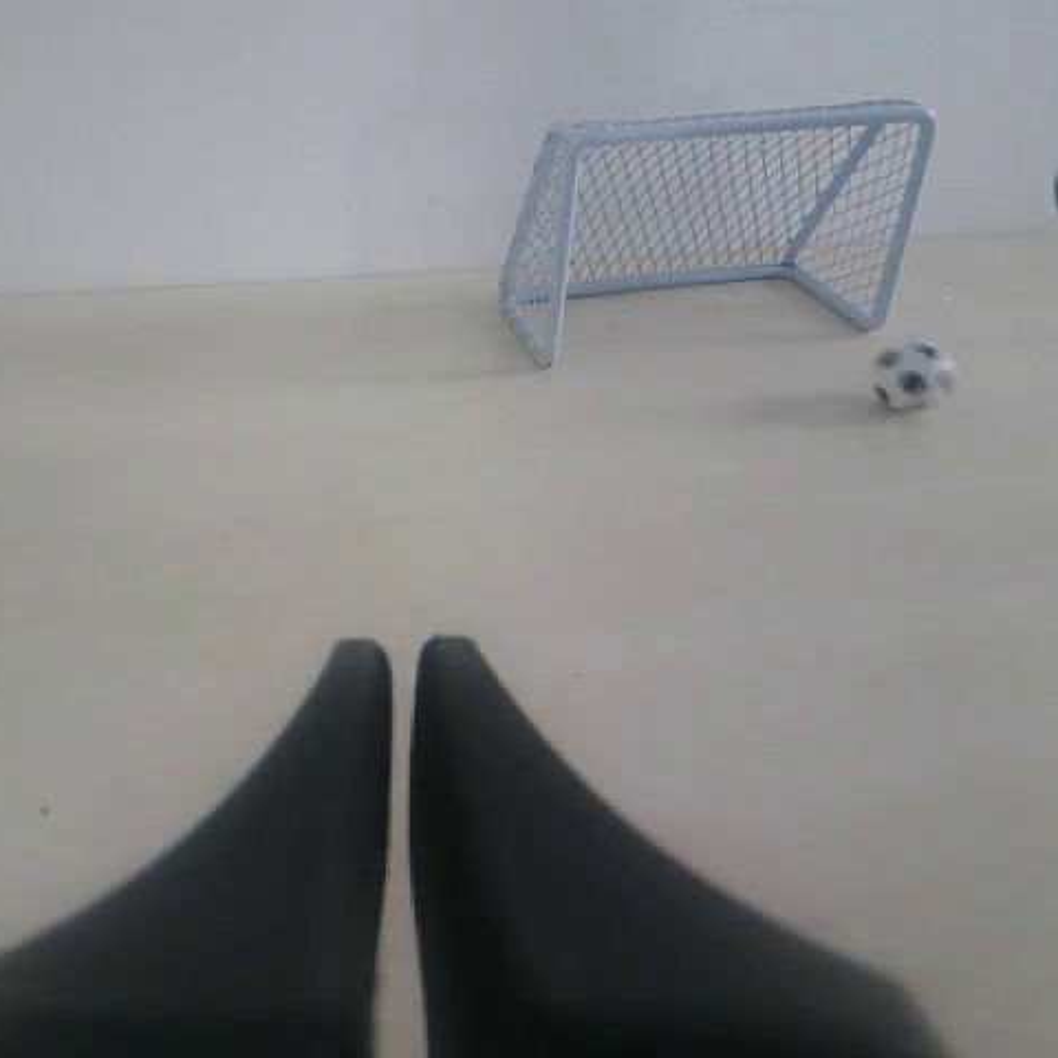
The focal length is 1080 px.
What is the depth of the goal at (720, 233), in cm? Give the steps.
Real size ≈ 22.9 cm
Endpoints: (508, 248), (912, 220)
Size in the image = √((912 - 508)² + (248 - 220)²) = 405 px
Depth = focal length · real size / size in the image = 1080 · 22.9 / 405 = 61.1 cm
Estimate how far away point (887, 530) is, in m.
0.460
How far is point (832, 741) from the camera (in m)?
0.362
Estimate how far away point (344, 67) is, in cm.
64.1
